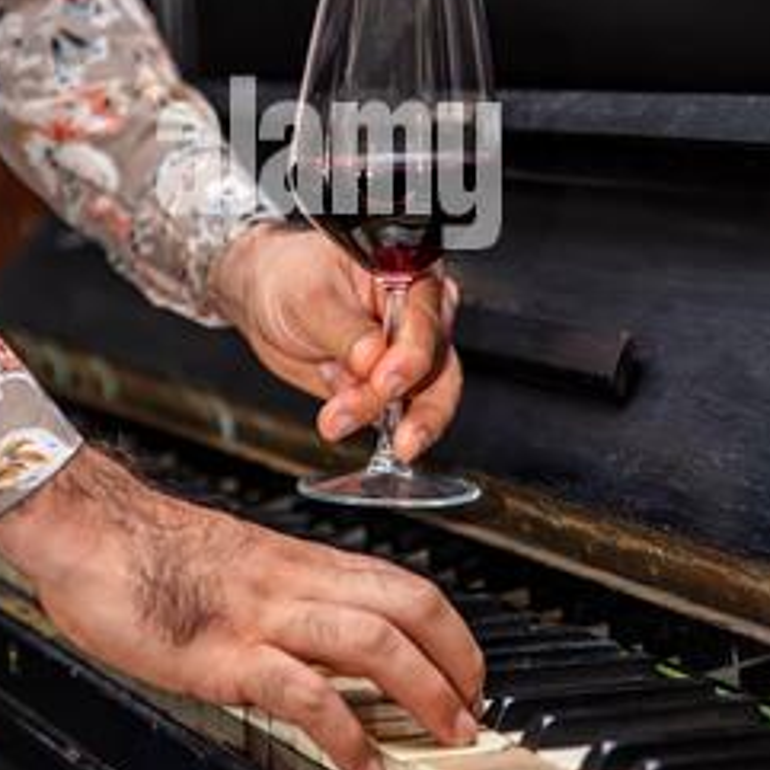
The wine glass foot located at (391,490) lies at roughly 145.2 centimetres from the camera.
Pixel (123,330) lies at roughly 192.0 centimetres from the camera.
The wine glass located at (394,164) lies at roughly 139.3 centimetres from the camera.
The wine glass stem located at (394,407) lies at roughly 145.4 centimetres from the camera.
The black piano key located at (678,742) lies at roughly 118.9 centimetres from the camera.
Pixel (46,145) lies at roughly 168.7 centimetres from the camera.
